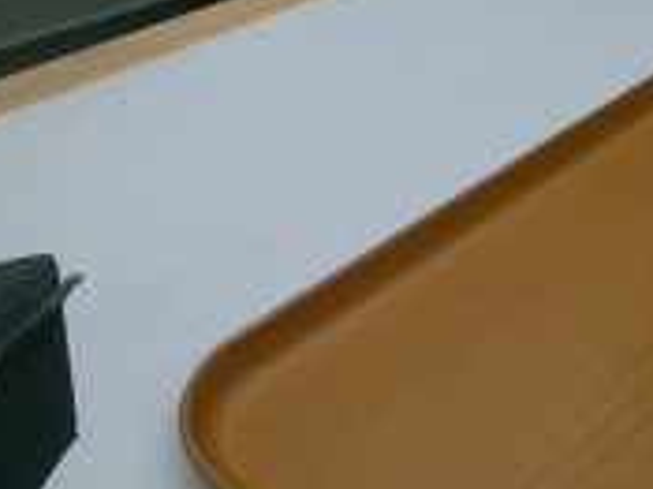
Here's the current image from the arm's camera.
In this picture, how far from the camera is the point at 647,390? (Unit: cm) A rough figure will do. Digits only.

23

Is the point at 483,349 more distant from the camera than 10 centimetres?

Yes.

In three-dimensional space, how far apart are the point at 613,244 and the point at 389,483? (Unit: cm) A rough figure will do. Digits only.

13

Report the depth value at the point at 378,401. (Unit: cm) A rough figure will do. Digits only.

23

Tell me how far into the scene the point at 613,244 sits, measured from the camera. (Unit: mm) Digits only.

279

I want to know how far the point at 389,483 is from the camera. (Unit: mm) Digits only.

209

